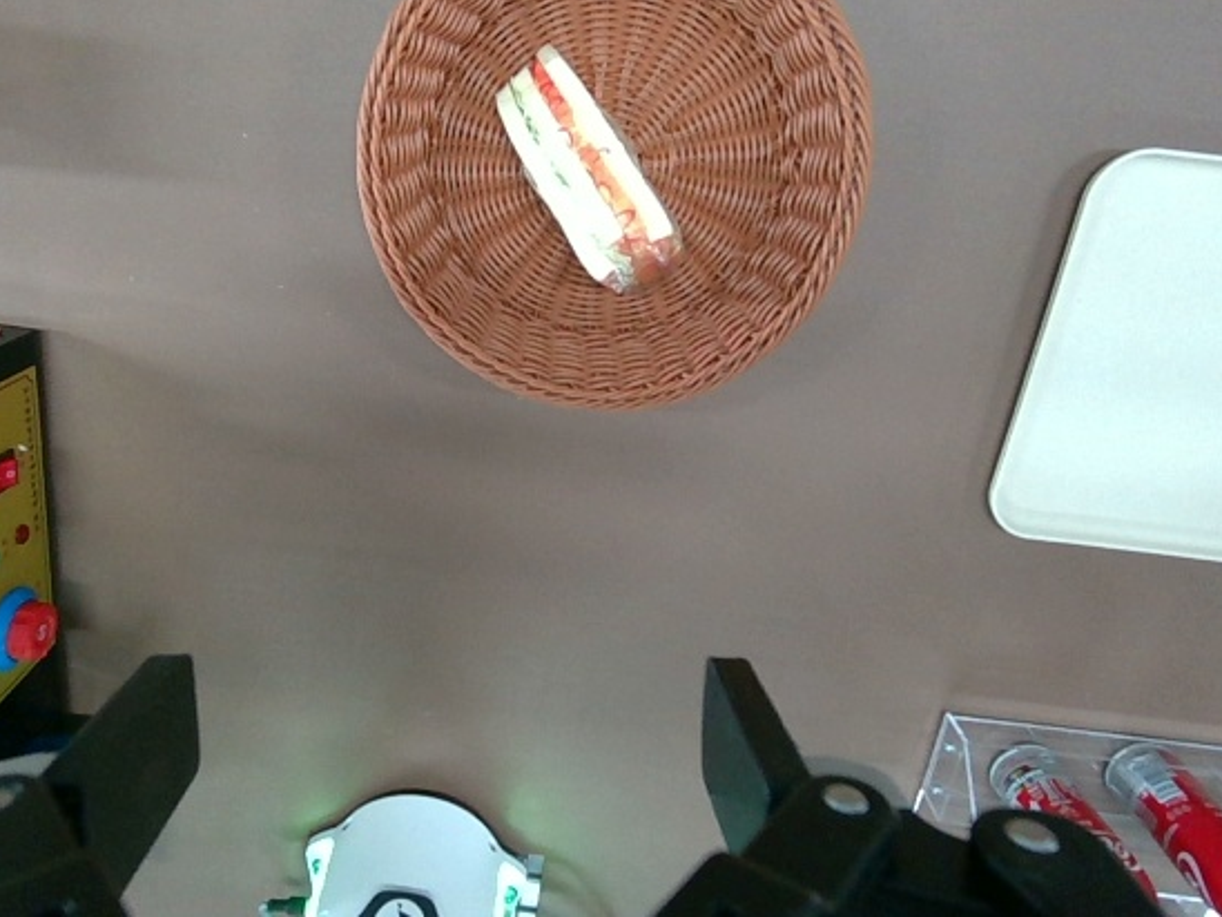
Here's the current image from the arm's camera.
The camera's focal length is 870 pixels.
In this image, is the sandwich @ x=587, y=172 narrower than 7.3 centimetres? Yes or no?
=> Yes.
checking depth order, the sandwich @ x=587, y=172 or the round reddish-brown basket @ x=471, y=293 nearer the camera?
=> sandwich
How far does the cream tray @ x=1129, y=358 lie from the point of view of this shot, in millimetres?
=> 565
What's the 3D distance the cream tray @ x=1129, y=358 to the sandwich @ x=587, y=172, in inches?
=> 15.4
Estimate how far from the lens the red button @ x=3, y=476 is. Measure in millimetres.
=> 579
